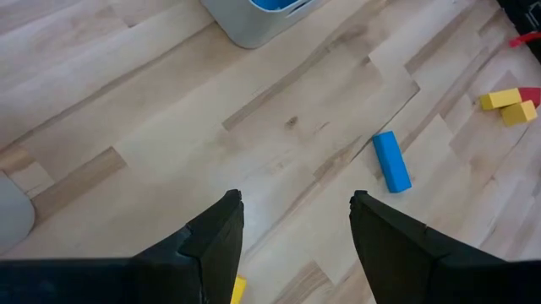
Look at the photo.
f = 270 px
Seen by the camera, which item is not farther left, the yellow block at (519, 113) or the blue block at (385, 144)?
The yellow block

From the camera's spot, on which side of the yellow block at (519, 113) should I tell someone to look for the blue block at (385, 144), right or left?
Left

